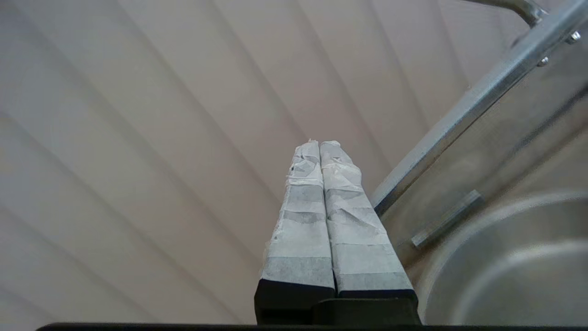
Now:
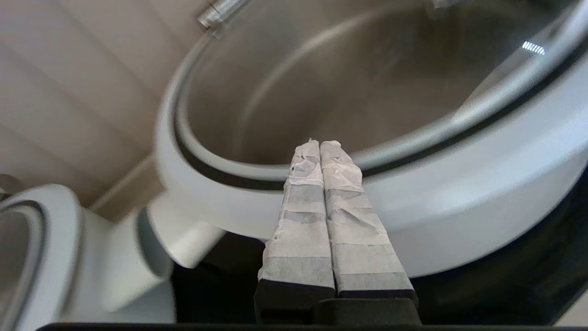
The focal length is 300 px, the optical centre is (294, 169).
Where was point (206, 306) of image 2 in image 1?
out of view
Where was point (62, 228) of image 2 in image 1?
out of view
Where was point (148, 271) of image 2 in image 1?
out of view
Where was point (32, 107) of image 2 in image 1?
[250, 301]
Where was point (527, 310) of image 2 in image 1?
out of view
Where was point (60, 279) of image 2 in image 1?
out of view
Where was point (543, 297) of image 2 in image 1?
out of view
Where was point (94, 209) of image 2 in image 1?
out of view
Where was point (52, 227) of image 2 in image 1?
out of view
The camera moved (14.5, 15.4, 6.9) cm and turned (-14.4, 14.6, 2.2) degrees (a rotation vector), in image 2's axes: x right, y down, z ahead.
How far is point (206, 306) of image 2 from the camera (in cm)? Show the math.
In image 1: out of view, so can't triangulate
Estimated depth ≈ 26.8 cm
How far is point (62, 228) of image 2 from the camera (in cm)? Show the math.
In image 1: out of view, so can't triangulate
Estimated depth ≈ 22.5 cm
